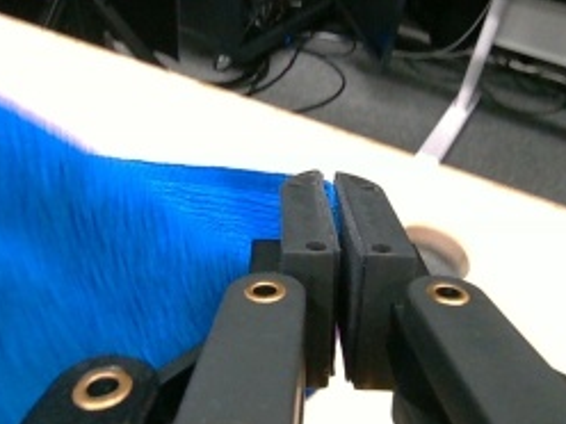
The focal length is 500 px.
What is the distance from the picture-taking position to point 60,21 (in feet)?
4.733

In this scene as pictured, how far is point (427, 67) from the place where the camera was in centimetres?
176.4

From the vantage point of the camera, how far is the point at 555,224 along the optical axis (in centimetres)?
31.5

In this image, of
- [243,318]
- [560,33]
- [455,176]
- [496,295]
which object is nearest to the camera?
[243,318]

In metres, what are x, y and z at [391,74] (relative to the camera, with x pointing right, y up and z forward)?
(0.379, 0.483, 1.715)

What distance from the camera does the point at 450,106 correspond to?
5.239ft

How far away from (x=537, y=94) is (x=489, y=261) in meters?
1.629

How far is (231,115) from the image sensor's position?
38.4 cm

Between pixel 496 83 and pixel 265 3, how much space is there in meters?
0.843

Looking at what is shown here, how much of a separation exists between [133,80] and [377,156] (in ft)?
0.695

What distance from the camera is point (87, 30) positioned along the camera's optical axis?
1.451 metres

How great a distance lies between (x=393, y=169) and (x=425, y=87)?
1432 mm

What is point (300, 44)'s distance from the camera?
1827 millimetres

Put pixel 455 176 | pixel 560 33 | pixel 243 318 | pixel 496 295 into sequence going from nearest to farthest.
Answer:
1. pixel 243 318
2. pixel 496 295
3. pixel 455 176
4. pixel 560 33

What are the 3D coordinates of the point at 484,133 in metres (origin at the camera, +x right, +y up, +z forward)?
(0.616, 0.240, 1.497)

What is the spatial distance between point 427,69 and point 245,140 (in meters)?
1.565

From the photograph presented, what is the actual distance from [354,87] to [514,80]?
23.21 inches

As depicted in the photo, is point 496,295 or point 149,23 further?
point 149,23

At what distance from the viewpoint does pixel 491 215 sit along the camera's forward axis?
1.044 ft

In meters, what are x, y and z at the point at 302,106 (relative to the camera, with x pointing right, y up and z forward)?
(0.061, 0.331, 1.538)

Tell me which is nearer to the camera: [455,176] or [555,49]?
[455,176]

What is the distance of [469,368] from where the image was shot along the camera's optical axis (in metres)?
0.056

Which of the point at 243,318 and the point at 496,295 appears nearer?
the point at 243,318
